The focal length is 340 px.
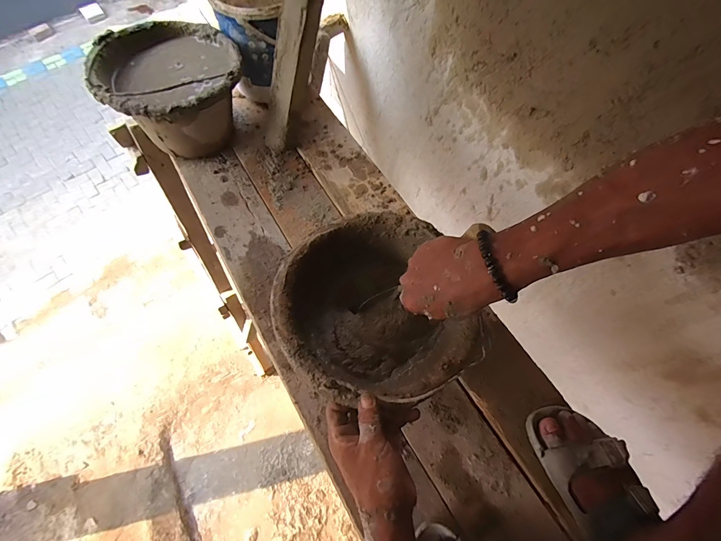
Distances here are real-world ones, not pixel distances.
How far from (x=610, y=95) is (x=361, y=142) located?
0.906 metres

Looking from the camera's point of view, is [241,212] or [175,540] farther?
[175,540]

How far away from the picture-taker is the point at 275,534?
2.108 meters

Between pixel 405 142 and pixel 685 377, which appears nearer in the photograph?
pixel 685 377

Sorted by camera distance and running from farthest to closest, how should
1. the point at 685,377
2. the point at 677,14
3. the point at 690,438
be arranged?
1. the point at 690,438
2. the point at 685,377
3. the point at 677,14

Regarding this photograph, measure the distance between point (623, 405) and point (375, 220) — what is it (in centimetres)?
88.7

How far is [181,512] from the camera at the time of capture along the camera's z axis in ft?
7.004

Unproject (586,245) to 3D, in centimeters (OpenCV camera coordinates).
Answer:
(16.6, -1.8, 25.3)

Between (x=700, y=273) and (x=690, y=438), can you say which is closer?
(x=700, y=273)

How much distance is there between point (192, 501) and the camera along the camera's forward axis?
219.9 cm

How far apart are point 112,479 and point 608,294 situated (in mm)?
2783

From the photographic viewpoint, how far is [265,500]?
217.2 cm

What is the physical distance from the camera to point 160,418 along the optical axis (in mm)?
2316

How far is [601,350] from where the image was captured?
84.5cm

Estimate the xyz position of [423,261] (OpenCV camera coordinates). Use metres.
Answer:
(0.063, -0.009, 0.347)

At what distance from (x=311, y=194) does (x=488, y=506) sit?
1.933 ft

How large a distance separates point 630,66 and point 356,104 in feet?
2.935

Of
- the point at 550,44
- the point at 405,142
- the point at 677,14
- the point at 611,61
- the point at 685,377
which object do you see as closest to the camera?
the point at 677,14

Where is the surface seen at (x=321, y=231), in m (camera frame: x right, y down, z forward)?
(-0.053, -0.053, 0.467)

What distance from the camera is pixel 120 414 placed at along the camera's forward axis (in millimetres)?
2321

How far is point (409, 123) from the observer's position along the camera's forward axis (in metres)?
1.030

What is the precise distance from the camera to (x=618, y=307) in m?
0.736

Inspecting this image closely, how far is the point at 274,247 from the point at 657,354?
81.2 cm
